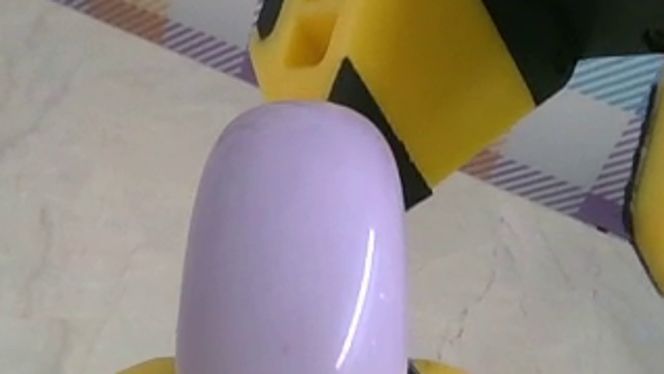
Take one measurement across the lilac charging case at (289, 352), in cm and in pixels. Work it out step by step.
Physical span ≈ 1.9 cm
Opposite edges: (176, 349), (405, 356)
Span in pixels = √((405 - 176)² + (356 - 349)²) = 229 px
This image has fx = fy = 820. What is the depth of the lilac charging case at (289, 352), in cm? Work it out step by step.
Depth = focal length · physical span / span in pixels = 820 · 1.9 / 229 = 6.8 cm
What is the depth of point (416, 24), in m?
0.14
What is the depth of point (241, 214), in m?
0.07
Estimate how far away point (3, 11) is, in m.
0.74
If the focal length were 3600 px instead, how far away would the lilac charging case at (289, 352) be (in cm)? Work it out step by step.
Depth = focal length · physical span / span in pixels = 3600 · 1.9 / 229 = 29.9 cm
